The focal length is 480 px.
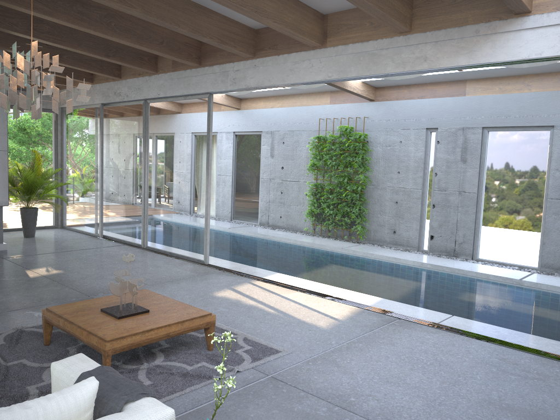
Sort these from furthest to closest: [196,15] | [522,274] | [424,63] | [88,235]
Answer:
[88,235] → [522,274] → [196,15] → [424,63]

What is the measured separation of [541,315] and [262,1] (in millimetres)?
5002

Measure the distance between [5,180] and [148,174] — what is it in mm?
2366

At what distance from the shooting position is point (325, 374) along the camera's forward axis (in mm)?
3934

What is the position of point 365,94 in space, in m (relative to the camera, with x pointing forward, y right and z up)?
(10.14, 1.78, 2.42)

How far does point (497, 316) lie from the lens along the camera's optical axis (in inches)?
232

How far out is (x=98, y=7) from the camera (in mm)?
6218

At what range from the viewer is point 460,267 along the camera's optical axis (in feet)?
27.5

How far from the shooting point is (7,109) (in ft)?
11.3

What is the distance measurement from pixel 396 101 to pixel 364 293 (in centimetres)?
505

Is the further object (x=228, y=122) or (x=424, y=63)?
(x=228, y=122)

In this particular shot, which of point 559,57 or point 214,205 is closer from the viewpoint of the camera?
point 559,57

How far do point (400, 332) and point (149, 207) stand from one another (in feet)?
18.1

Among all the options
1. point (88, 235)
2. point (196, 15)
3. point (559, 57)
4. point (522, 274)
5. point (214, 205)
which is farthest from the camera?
point (214, 205)

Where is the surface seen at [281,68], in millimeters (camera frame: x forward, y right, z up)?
(6424, 25, 1872)

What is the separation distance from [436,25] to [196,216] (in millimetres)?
4706

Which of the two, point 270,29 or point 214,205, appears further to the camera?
point 214,205

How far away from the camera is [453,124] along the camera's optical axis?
9.24 m

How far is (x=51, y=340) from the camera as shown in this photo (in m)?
4.40

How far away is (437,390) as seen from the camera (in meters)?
3.73

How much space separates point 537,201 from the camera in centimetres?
839

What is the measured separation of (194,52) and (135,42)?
1002 millimetres

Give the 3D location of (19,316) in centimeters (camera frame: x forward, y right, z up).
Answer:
(504, -270, -111)
